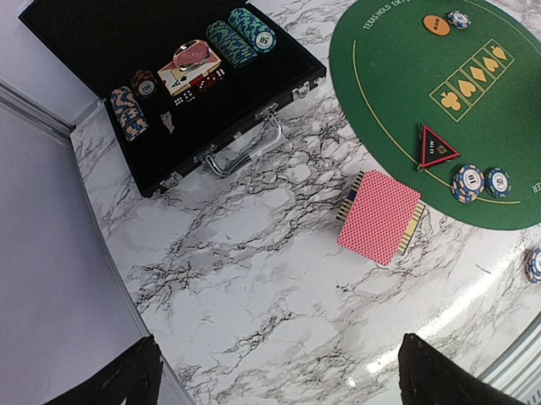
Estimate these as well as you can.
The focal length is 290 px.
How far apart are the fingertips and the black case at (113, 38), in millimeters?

About 438 millimeters.

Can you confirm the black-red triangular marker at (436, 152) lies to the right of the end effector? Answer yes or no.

Yes

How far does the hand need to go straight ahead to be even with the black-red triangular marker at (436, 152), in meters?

Approx. 0.258 meters.

